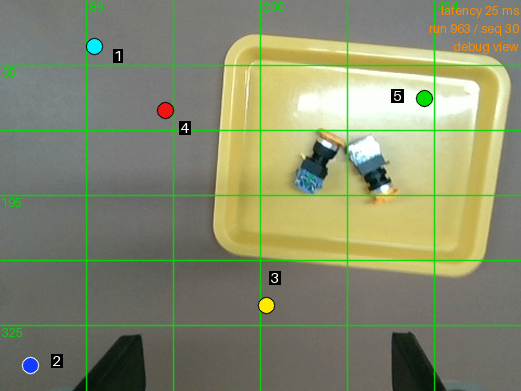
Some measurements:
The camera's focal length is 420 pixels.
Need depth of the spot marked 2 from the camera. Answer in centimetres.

61.3

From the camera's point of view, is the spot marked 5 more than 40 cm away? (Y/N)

Y

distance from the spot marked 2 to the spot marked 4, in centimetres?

40.3

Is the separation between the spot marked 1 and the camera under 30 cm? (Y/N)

N

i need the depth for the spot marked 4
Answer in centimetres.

54.0

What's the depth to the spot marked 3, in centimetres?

55.9

